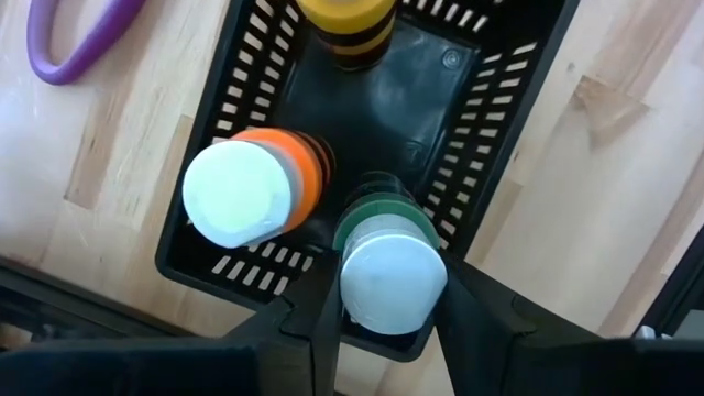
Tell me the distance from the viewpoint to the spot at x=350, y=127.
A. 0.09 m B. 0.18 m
B

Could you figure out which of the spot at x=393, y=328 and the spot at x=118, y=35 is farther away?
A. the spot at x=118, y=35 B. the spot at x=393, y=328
A

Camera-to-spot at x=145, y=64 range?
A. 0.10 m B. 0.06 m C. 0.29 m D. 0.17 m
D

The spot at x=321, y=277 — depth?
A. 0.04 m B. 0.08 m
B

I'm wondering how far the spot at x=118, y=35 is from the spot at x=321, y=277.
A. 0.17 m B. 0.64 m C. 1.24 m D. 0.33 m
A

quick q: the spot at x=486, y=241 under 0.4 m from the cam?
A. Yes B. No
A

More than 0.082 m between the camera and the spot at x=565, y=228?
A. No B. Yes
B

